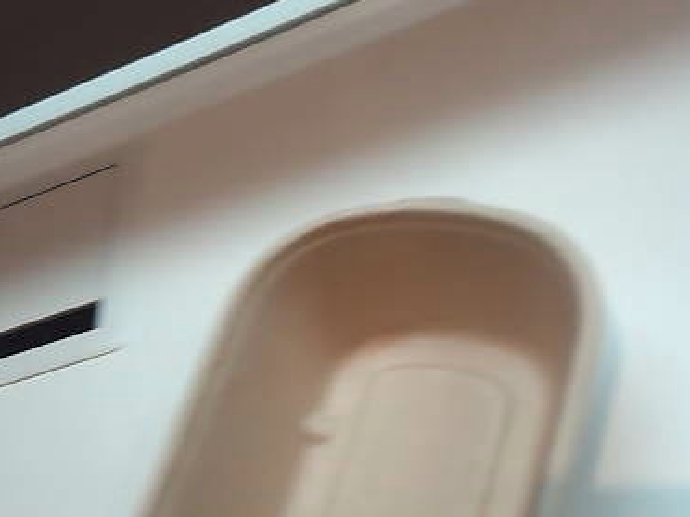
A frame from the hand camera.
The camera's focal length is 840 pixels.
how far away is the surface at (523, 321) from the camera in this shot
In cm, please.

25.7

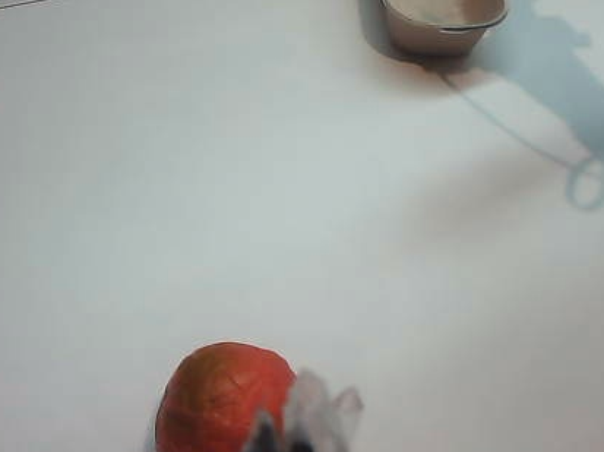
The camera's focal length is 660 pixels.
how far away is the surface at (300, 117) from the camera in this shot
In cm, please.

52.5

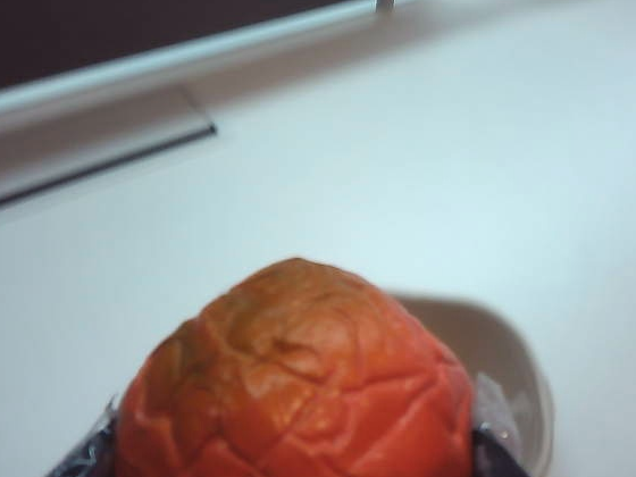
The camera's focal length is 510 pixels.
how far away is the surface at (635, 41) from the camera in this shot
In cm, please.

62.5

